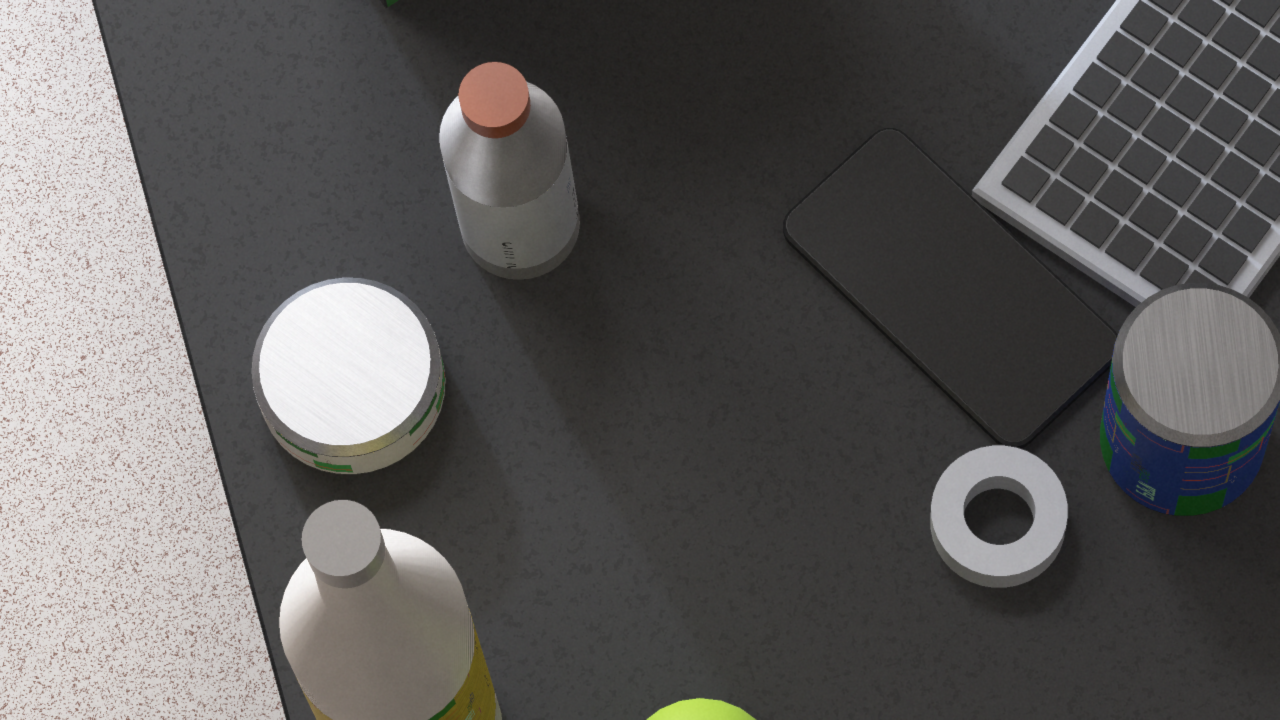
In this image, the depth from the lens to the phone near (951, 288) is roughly 1.96 meters.
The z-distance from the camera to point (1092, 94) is 1.98 meters.
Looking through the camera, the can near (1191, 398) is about 1.83 meters away.
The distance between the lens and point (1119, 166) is 1.97 meters.
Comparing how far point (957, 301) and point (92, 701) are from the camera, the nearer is point (957, 301).
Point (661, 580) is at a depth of 1.93 meters.
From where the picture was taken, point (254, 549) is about 1.95 meters away.
